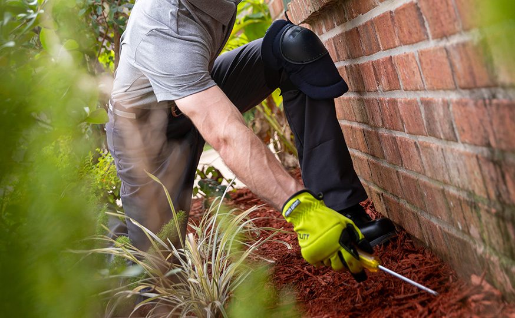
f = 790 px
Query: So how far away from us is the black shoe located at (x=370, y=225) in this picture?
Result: It's roughly 1.94 m from the lens.
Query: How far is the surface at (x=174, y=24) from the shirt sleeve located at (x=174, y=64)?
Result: Close to 0.13 m.
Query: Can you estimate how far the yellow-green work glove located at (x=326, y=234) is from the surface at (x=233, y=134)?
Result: Close to 0.29 m.
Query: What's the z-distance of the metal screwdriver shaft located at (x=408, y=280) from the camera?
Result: About 1.55 m.
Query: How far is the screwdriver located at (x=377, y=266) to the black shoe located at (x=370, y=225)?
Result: Approximately 0.33 m.
